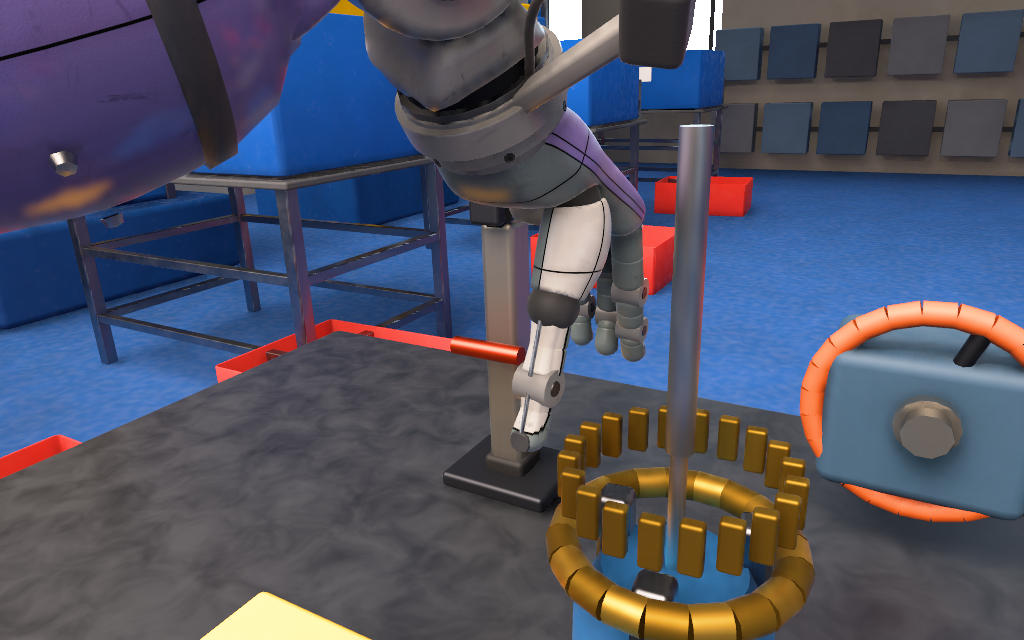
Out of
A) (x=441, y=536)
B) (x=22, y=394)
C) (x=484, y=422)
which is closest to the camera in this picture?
(x=441, y=536)

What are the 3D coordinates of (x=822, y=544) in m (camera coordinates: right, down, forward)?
(0.308, 0.222, 0.684)

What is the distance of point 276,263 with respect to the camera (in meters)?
5.309

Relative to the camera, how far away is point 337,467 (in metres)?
0.854

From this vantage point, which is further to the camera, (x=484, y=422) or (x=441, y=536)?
(x=484, y=422)

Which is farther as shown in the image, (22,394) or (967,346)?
(22,394)

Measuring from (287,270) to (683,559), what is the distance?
2.421 meters

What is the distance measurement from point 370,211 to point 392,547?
6.023 meters

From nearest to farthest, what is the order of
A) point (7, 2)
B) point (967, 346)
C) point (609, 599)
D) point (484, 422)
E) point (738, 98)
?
1. point (7, 2)
2. point (609, 599)
3. point (967, 346)
4. point (484, 422)
5. point (738, 98)

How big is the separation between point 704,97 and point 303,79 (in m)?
5.422

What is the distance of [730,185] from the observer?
6424mm

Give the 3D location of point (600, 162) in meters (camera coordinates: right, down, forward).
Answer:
(0.036, -0.064, 0.281)

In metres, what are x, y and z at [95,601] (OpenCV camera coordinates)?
(-0.386, 0.261, 0.640)

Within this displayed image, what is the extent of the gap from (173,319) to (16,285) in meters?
0.871

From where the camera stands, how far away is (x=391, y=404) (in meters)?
1.019

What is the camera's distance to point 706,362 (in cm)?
318.5

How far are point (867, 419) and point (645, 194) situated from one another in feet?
24.822

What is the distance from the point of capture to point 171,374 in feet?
10.685

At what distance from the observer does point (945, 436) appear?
0.571 m

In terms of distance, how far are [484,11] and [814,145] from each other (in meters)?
10.269

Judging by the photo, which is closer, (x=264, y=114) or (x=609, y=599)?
(x=264, y=114)

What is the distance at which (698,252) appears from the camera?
0.332 m

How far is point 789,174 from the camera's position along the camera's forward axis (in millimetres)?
9146
